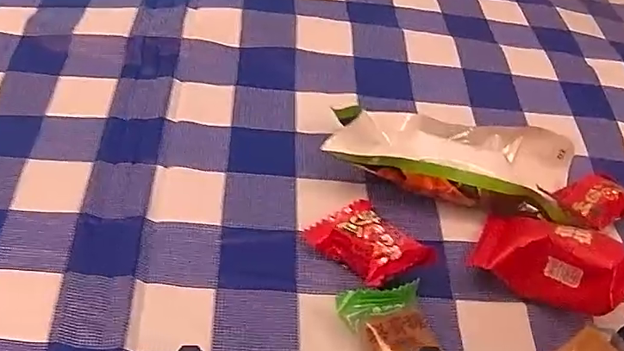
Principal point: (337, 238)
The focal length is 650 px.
Question: Identify the silver-and-green pouch and give its position relative to the camera as x, y, z in cm, using the axes x right, y down, z forward.
Answer: (5.4, -1.9, 24.7)

Question: From the gripper camera's point of view, where exactly is the larger red packet? Please answer with x, y, z in cm using the axes x right, y down, z forward.
Answer: (8.8, 2.1, 21.3)

